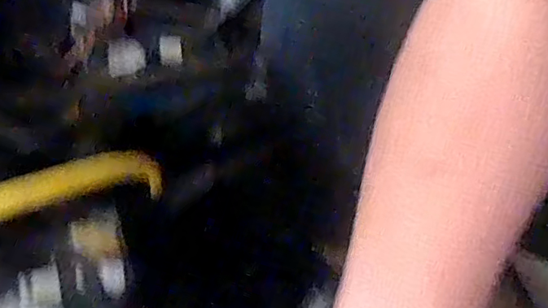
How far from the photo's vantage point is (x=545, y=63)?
0.244 metres

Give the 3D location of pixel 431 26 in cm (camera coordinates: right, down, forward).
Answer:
(7.9, -6.5, 27.5)

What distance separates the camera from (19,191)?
0.702 ft

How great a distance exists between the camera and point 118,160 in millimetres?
257

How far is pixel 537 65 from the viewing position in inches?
9.65

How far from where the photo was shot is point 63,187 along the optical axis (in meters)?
0.228

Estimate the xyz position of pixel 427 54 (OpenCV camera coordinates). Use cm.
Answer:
(7.6, -5.0, 27.2)

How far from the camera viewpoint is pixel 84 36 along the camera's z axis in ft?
1.933

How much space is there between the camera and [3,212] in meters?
0.207

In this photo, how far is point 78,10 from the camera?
0.603 metres

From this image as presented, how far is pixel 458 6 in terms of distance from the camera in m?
0.267
